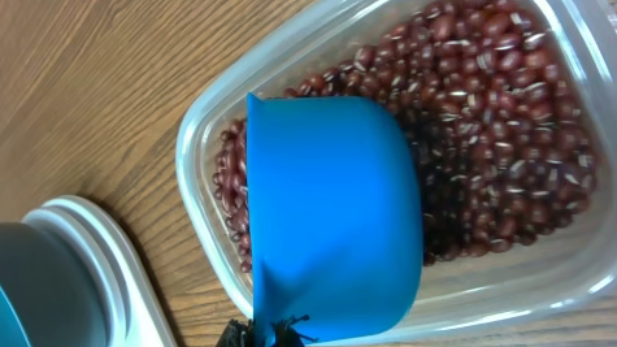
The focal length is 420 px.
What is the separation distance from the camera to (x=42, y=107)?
0.354m

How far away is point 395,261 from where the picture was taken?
0.378ft

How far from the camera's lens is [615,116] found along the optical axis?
109mm

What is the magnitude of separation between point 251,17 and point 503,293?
0.183 m

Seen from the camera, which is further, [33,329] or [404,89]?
[33,329]

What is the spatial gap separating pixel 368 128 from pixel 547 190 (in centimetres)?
6.3

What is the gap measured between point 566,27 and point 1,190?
512mm

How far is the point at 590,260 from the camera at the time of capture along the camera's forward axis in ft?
0.394

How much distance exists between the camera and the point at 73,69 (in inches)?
12.62

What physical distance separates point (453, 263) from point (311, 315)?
0.082 meters

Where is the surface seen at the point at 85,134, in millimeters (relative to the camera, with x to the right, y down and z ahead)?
(-183, -32, 332)

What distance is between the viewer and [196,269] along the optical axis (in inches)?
11.87

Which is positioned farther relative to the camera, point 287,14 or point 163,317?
point 163,317

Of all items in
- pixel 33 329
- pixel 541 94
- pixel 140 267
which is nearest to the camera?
pixel 541 94

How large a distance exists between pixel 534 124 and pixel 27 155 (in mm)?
419

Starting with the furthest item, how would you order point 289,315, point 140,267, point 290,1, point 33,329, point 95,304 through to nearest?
point 140,267 → point 95,304 → point 33,329 → point 290,1 → point 289,315

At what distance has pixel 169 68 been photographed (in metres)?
0.271

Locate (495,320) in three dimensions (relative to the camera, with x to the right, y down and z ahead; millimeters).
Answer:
(57, 45, 131)

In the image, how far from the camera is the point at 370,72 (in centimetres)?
17.0

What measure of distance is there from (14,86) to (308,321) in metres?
0.393

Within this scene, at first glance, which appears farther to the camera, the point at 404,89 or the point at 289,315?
the point at 404,89

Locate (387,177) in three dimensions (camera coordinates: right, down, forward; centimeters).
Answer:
(2.2, 0.1, 12.3)

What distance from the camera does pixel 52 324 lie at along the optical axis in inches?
9.99
